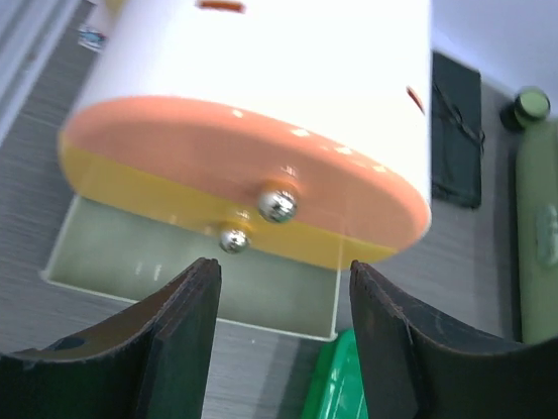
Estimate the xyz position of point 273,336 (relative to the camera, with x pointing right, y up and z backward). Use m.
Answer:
(-0.005, -0.128, -0.395)

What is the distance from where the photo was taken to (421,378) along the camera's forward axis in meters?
0.068

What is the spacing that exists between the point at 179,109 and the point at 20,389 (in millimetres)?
141

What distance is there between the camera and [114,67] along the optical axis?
0.187 m

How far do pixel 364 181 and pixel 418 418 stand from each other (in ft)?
0.444

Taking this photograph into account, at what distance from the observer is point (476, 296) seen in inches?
20.16

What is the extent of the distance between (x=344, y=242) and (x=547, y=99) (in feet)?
1.697

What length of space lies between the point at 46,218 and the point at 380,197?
0.295 metres

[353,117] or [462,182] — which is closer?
[353,117]

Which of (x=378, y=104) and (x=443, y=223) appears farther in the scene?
(x=443, y=223)

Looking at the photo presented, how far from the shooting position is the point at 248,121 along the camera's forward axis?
171 mm

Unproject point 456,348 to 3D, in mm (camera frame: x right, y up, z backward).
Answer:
(28, -22, -61)

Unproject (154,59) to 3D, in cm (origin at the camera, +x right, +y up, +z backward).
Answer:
(-5.5, 6.7, -17.9)

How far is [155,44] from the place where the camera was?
0.183 metres

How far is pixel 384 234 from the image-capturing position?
0.244 metres

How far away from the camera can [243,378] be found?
14.67 inches

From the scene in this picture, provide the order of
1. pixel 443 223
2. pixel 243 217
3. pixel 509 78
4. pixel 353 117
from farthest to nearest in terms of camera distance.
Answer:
pixel 509 78, pixel 443 223, pixel 243 217, pixel 353 117

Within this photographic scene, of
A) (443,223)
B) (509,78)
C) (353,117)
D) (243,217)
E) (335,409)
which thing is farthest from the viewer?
(509,78)

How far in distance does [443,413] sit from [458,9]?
632 mm

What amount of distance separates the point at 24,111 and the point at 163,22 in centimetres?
25.4

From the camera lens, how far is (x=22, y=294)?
0.328m

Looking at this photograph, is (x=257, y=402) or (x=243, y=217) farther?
(x=257, y=402)

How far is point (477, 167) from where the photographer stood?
21.69 inches
